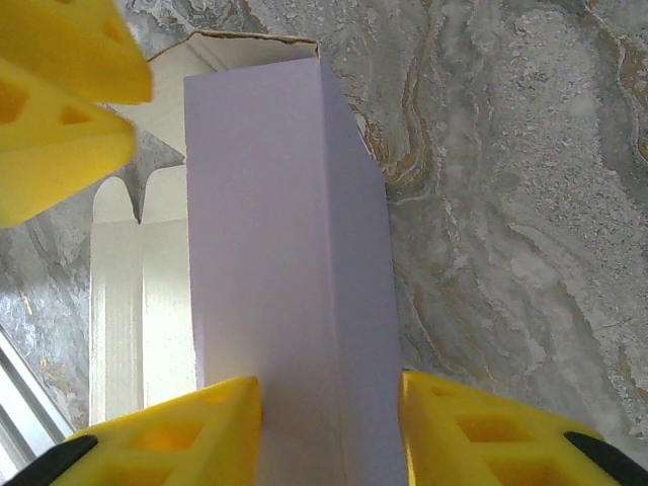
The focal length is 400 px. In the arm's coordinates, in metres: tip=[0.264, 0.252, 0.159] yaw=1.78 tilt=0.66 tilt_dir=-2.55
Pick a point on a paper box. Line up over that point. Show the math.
Paper box: at (294, 301)
Spot straight below the gripper: (329, 393)
Error right in the picture ≈ -0.007 m
Error up in the picture ≈ 0.021 m
Picture right, in the arm's axes = (cos(yaw), sin(yaw)) = (cos(1.78), sin(1.78)) = (-0.208, 0.978)
Picture up, in the arm's axes = (-sin(yaw), cos(yaw)) = (-0.978, -0.208)
Move = error right × picture right + error up × picture up = -0.007 × (-0.208, 0.978) + 0.021 × (-0.978, -0.208) = (-0.019, -0.011) m
New position = tip + move = (0.264, 0.252) + (-0.019, -0.011) = (0.245, 0.241) m
Distance to move = √((-0.019)² + (-0.011)²) = 0.022 m
Lined up before moving (within 0.02 m)? 0.022 ≥ 0.02, so no
